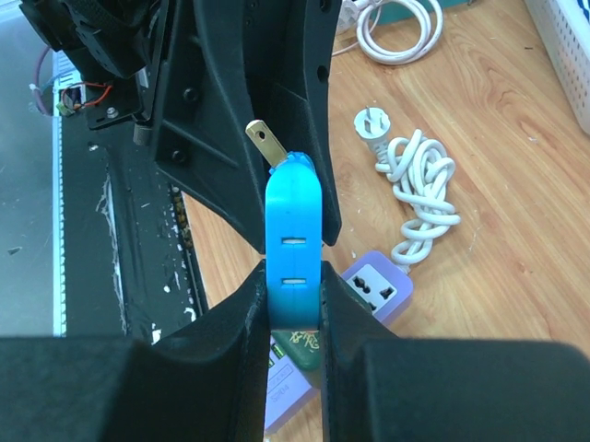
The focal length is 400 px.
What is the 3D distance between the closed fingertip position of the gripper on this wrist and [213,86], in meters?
0.08

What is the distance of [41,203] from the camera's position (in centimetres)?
45.2

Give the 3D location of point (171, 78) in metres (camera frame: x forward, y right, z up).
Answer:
(0.172, -0.053, 0.061)

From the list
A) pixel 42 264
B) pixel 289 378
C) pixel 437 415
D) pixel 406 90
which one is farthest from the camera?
pixel 406 90

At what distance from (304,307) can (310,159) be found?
66 millimetres

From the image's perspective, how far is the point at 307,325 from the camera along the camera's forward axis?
5.05 inches

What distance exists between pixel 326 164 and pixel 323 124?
1.9 cm

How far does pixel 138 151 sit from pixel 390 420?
48.6 cm

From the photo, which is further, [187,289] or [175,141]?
[187,289]

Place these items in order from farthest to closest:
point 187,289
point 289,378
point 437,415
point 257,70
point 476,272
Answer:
point 187,289
point 476,272
point 289,378
point 257,70
point 437,415

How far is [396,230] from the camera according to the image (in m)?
0.36

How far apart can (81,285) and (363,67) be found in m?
0.39

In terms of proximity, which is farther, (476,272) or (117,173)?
(117,173)

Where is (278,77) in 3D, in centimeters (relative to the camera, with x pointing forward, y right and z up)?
(18.9, -0.7, 6.8)

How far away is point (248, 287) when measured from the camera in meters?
0.12

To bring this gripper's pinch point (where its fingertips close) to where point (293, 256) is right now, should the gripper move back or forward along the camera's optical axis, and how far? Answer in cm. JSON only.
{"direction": "back", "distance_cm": 2.5}

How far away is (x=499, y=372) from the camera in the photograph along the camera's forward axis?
31mm

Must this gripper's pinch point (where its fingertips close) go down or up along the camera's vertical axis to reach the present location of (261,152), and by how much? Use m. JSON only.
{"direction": "up", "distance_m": 0.046}

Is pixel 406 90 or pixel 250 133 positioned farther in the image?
pixel 406 90

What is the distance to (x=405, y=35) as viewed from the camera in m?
0.50

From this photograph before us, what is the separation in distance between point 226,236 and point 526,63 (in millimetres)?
388

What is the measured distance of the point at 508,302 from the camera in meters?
0.31

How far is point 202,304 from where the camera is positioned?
0.36m

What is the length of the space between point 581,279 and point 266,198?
309 mm

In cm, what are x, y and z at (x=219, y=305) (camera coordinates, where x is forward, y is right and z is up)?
(10.3, -1.9, -2.2)

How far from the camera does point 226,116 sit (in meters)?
0.16

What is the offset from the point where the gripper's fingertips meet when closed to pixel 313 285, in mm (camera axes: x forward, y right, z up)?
(-25, 5, -2)
